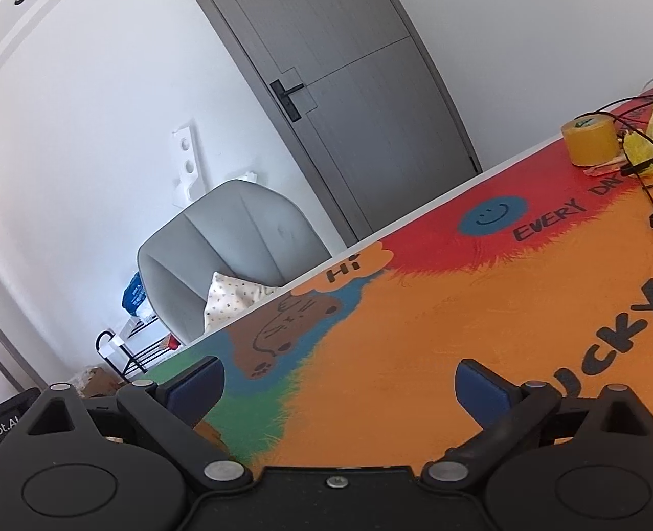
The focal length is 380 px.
Check which of the mat seen at 428,316 and the spot at 353,60 is farther from the camera. -> the spot at 353,60
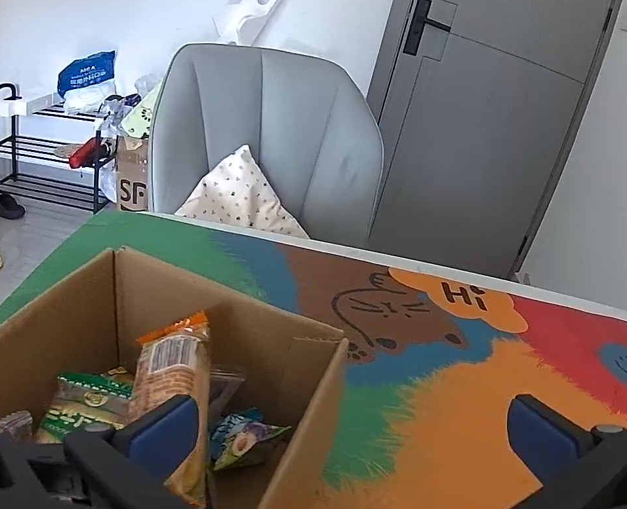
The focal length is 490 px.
Check which of the long orange packet seen at 173,369 and the grey chair seen at 262,133 is farther from the camera. -> the grey chair
